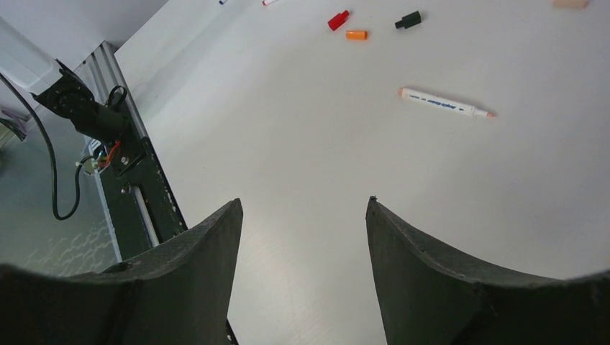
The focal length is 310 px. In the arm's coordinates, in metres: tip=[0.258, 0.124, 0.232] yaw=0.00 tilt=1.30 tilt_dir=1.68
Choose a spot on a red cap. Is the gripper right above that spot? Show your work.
Red cap: pixel (339, 18)
Where the gripper would land: (382, 258)
Offset right in the image ≈ -0.028 m
Offset up in the image ≈ 0.353 m
Image right, in the arm's axes = (cos(yaw), sin(yaw)) = (cos(0.00), sin(0.00)) = (1.000, 0.000)
Image up, in the arm's axes = (-sin(yaw), cos(yaw)) = (0.000, 1.000)
Move = offset right * image right + offset up * image up = -0.028 * (1.000, 0.000) + 0.353 * (0.000, 1.000) = (-0.028, 0.353) m
Target = tip + move = (0.258, 0.124) + (-0.028, 0.353) = (0.230, 0.477) m
Distance to move = sqrt((-0.028)^2 + 0.353^2) = 0.354 m
Lined up (within 0.02 m)? 0.354 >= 0.02, so no
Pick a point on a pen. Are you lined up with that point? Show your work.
Pen: pixel (409, 93)
Where the gripper would land: (382, 258)
Offset right in the image ≈ 0.053 m
Offset up in the image ≈ 0.196 m
Image right, in the arm's axes = (cos(yaw), sin(yaw)) = (cos(0.00), sin(0.00)) = (1.000, 0.000)
Image up, in the arm's axes = (-sin(yaw), cos(yaw)) = (0.000, 1.000)
Move = offset right * image right + offset up * image up = 0.053 * (1.000, 0.000) + 0.196 * (0.000, 1.000) = (0.053, 0.196) m
Target = tip + move = (0.258, 0.124) + (0.053, 0.196) = (0.311, 0.320) m
Distance to move = sqrt(0.053^2 + 0.196^2) = 0.203 m
Lined up (within 0.02 m)? 0.203 >= 0.02, so no
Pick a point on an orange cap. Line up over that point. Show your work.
Orange cap: pixel (354, 34)
Where the gripper would land: (382, 258)
Offset right in the image ≈ -0.008 m
Offset up in the image ≈ 0.314 m
Image right, in the arm's axes = (cos(yaw), sin(yaw)) = (cos(0.00), sin(0.00)) = (1.000, 0.000)
Image up, in the arm's axes = (-sin(yaw), cos(yaw)) = (0.000, 1.000)
Move = offset right * image right + offset up * image up = -0.008 * (1.000, 0.000) + 0.314 * (0.000, 1.000) = (-0.008, 0.314) m
Target = tip + move = (0.258, 0.124) + (-0.008, 0.314) = (0.250, 0.438) m
Distance to move = sqrt((-0.008)^2 + 0.314^2) = 0.314 m
Lined up before moving (within 0.02 m)? 0.314 >= 0.02, so no
